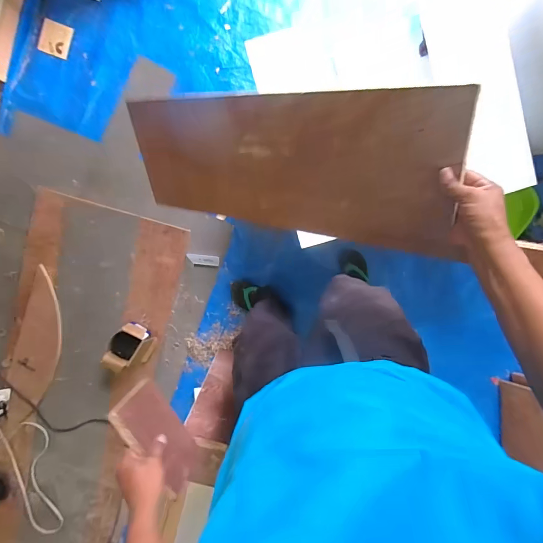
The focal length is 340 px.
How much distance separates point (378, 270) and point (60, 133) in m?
1.335

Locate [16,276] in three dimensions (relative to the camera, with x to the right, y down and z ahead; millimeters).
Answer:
(-1018, 21, 1359)

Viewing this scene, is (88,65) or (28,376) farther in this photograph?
(28,376)

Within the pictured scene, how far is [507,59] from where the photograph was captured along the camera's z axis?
87.9 cm

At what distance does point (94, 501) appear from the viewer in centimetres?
150.2

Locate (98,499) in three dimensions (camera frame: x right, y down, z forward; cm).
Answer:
(-75.9, 99.9, 148.9)

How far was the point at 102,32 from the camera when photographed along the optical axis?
1264 millimetres

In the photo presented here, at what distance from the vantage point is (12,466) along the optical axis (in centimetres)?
146.7

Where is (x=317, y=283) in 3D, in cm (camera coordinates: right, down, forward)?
(17.4, 4.7, 127.6)

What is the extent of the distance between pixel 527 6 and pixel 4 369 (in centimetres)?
213.6

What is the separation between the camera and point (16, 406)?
144.6 cm

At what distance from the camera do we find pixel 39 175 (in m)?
1.313

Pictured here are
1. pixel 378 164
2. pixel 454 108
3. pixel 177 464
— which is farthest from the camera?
pixel 177 464

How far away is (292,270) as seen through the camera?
129.0 centimetres

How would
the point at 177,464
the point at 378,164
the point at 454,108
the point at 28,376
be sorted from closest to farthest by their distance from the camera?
1. the point at 454,108
2. the point at 378,164
3. the point at 177,464
4. the point at 28,376

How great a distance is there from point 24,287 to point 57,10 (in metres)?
1.031

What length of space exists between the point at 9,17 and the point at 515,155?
168.6cm

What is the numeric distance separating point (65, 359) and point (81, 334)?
0.119 meters

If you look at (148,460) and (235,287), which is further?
(235,287)

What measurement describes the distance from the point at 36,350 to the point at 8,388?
7.74 inches

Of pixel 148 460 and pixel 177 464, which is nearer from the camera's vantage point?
pixel 148 460

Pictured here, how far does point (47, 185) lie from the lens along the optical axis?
131.3 cm

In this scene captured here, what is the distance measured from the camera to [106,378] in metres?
1.476
